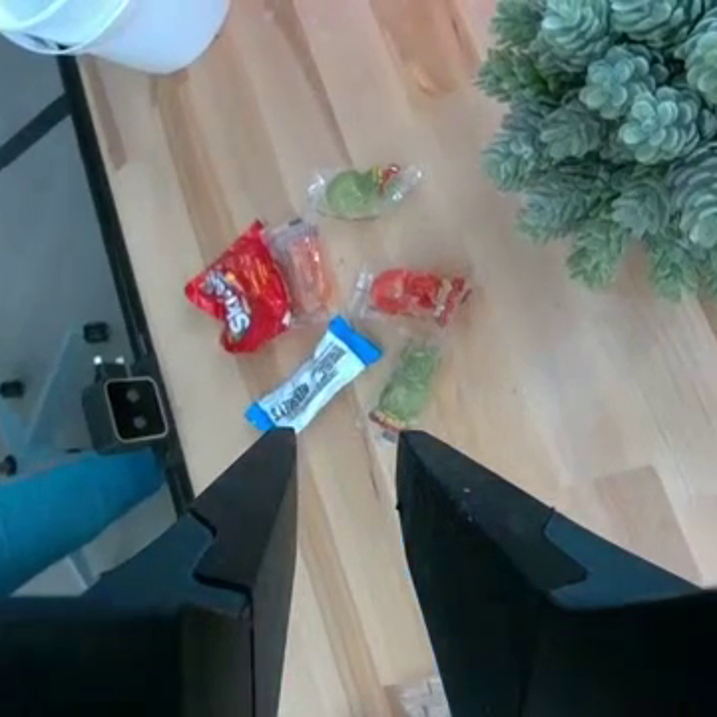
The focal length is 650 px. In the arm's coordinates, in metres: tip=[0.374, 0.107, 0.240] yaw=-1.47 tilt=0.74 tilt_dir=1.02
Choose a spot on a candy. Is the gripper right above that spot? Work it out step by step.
Candy: at (236, 289)
Going straight down, the gripper lands at: (626, 422)
Offset right in the image ≈ -0.215 m
Offset up in the image ≈ 0.079 m
Image right, in the arm's axes = (cos(yaw), sin(yaw)) = (cos(-1.47), sin(-1.47)) = (0.101, -0.995)
Image up, in the arm's axes = (-sin(yaw), cos(yaw)) = (0.995, 0.101)
Move = offset right * image right + offset up * image up = -0.215 * (0.101, -0.995) + 0.079 * (0.995, 0.101) = (0.057, 0.222) m
Target = tip + move = (0.374, 0.107) + (0.057, 0.222) = (0.431, 0.329) m
Distance to move = sqrt(0.057^2 + 0.222^2) = 0.229 m
Lined up (within 0.02 m)? 0.229 >= 0.02, so no
